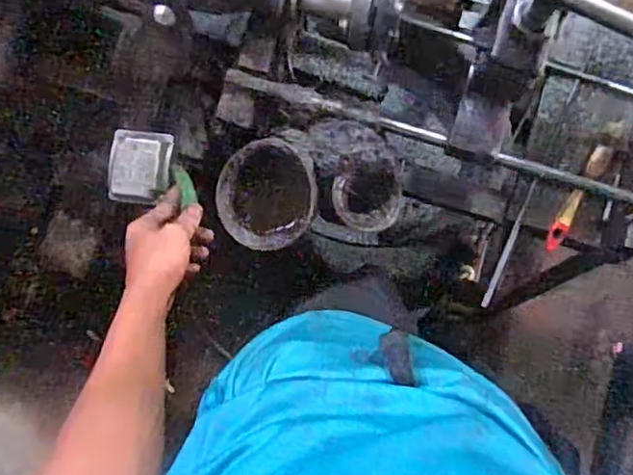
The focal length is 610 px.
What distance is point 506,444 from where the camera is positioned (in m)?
0.40

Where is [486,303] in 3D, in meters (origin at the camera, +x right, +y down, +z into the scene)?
(0.210, 0.082, 0.749)

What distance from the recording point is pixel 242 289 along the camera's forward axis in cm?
72.6

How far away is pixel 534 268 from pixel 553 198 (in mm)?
89

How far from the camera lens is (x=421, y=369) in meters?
0.43

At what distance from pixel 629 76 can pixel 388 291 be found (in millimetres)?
399

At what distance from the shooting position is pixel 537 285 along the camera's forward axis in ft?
2.41

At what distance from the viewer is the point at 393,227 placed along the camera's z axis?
2.416ft

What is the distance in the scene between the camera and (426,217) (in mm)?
734

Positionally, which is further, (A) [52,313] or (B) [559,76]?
(A) [52,313]

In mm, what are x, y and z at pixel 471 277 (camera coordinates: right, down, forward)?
(192, 50, 746)

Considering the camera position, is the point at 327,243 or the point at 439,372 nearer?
the point at 439,372

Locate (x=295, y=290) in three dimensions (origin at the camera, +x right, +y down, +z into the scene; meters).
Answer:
(-0.024, 0.062, 0.730)

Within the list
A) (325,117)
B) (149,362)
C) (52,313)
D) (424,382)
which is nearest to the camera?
(424,382)

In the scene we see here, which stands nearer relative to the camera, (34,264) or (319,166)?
(319,166)

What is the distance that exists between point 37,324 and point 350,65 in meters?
0.97

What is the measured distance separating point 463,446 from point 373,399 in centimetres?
6.5

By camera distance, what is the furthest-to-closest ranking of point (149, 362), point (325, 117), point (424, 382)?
point (325, 117) > point (149, 362) > point (424, 382)

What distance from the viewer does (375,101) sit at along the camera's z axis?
2.198 feet

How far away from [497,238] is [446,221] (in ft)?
0.21

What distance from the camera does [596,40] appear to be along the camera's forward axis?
2.403 feet

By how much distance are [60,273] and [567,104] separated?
1.06 meters

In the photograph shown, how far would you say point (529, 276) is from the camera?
2.417 ft
